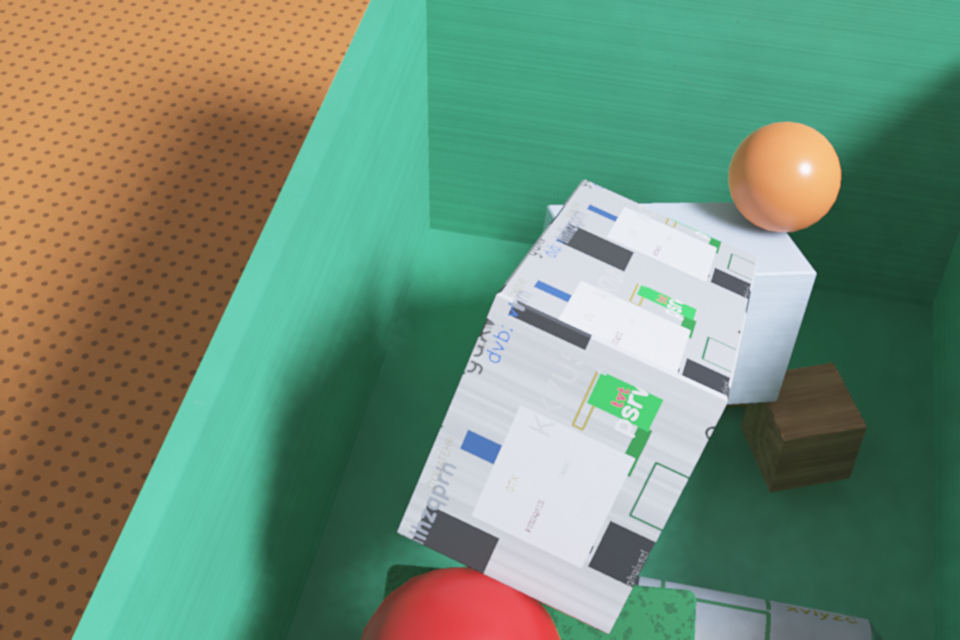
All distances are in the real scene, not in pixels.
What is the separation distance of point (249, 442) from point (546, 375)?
11.7 centimetres

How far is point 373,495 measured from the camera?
59.0 cm

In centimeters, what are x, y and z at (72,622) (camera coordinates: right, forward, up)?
(-15.8, 55.0, -11.7)

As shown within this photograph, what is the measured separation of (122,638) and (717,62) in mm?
356

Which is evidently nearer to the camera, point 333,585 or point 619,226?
point 619,226

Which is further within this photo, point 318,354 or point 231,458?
point 318,354

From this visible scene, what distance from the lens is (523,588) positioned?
1.325 feet

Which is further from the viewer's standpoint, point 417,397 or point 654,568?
point 417,397

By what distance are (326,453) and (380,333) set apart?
0.270 ft

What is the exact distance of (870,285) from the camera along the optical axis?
668 mm

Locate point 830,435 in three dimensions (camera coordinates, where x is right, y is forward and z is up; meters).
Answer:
(0.141, 0.572, -0.047)

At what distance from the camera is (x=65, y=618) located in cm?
55.1

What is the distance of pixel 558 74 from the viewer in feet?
2.029

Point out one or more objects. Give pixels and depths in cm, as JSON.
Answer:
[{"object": "box", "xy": [585, 405], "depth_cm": 38.1}]

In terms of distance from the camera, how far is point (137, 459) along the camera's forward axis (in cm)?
60.5

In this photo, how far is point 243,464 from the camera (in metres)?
0.447

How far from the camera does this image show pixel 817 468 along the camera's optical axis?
588mm

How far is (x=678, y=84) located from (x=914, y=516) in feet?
0.677
